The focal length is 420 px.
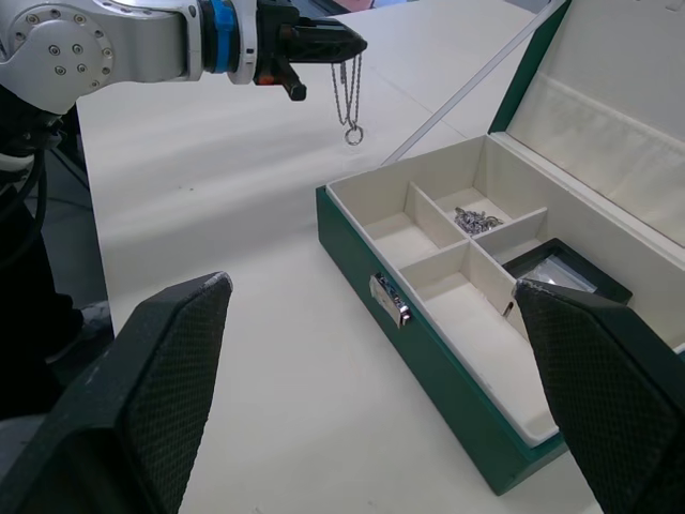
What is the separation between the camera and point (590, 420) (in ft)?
0.245

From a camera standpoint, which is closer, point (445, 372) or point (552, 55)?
point (445, 372)

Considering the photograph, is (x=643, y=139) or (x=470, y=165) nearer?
(x=643, y=139)

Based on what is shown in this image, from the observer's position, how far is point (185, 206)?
39.9 centimetres

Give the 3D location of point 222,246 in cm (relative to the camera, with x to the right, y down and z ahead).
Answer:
(-10.4, -0.6, 36.0)

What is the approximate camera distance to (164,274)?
339mm

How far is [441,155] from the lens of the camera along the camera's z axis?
1.181 feet

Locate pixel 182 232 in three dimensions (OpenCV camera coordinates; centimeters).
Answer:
(-14.3, -1.8, 37.3)

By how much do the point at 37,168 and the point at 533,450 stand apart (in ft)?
1.138

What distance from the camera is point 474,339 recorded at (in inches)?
11.41

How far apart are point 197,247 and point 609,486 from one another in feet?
1.111

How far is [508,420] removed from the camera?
7.77 inches

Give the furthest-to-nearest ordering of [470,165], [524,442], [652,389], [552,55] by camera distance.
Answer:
[470,165]
[552,55]
[524,442]
[652,389]

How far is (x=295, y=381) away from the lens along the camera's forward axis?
0.274 m

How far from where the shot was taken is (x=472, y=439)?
229 millimetres

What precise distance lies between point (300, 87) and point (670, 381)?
0.305m

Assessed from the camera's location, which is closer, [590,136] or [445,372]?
[445,372]

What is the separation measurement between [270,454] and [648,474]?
217 mm

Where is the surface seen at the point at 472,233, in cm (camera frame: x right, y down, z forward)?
(11.1, -1.7, 35.9)

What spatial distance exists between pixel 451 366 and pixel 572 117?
0.229 meters

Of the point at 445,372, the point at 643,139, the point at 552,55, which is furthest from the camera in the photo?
the point at 552,55

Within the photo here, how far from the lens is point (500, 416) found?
20.1 cm
